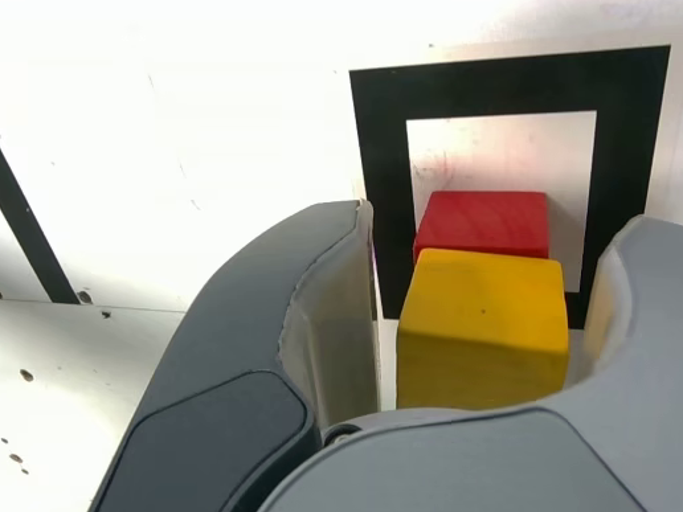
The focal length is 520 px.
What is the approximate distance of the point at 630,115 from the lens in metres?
0.156

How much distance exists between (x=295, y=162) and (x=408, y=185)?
0.044 m

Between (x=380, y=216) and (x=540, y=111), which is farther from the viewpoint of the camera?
(x=380, y=216)

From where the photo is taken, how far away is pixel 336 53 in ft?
0.567

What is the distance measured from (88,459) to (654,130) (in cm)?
40.3

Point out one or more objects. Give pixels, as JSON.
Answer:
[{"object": "yellow block", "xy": [482, 328]}]

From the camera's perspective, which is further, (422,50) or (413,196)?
(413,196)

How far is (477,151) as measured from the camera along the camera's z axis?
0.579 ft

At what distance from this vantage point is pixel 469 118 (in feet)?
0.562

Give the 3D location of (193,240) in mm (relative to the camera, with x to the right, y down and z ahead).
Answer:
(-66, -7, 235)

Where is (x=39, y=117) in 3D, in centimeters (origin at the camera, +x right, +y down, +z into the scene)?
(-12.9, -5.9, 22.4)

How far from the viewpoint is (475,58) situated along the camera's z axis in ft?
0.529

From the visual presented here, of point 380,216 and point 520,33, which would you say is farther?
point 380,216

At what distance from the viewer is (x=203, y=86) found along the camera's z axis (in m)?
0.194

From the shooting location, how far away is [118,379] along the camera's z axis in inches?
12.29

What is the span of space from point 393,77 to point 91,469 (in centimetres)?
36.3

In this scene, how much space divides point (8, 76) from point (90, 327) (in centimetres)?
13.7

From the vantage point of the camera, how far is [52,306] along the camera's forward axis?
0.292m
